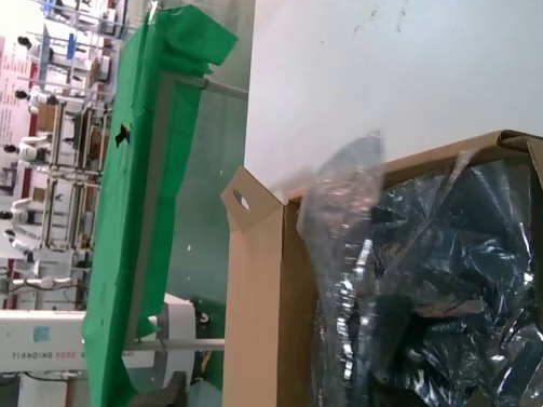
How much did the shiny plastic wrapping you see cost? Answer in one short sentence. I can't tell from the photo what the plastic wrapping cost.
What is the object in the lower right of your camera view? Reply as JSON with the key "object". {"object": "open cardboard box with plastic wrapping inside"}
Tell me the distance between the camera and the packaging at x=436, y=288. Close to 0.7 feet.
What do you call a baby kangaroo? A joey
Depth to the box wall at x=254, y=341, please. 1.2 feet.
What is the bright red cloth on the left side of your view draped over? The cloth is green, not red, and it's draped over what looks like a table.
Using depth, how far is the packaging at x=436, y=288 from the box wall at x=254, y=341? About 0.7 feet apart.
